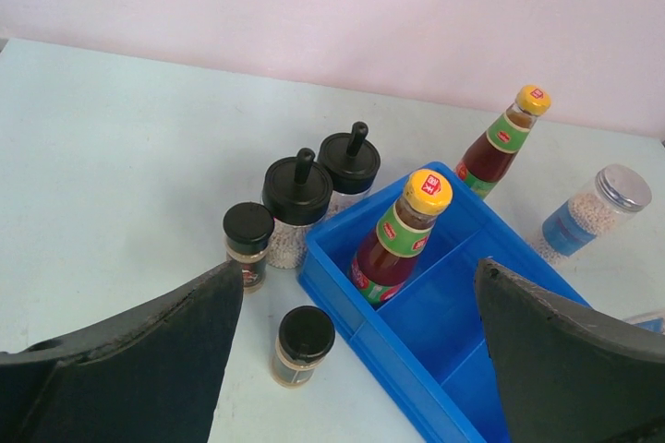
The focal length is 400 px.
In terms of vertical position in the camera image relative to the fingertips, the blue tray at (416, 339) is further down.
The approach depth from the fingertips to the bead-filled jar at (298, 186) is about 16.5cm.
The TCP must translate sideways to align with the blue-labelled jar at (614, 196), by 26.7cm to the right.
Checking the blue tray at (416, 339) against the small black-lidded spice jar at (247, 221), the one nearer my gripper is the small black-lidded spice jar.
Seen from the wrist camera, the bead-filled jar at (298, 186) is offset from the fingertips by 5.3cm to the left.
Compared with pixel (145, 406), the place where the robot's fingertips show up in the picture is higher.
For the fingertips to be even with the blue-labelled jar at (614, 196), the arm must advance 20.2cm.
